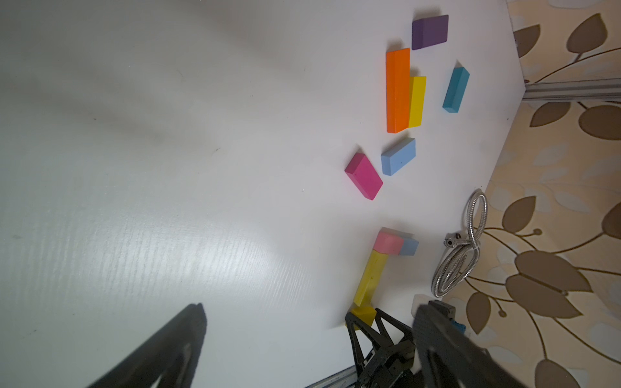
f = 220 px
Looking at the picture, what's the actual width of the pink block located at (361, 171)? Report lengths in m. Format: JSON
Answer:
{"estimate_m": 0.034}
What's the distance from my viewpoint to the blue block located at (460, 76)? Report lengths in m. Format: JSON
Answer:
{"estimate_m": 0.343}
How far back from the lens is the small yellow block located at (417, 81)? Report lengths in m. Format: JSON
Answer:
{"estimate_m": 0.281}
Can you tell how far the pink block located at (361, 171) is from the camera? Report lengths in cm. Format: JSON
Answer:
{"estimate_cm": 26.6}
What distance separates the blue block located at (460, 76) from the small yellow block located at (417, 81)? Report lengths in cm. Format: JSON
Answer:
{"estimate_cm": 12.3}
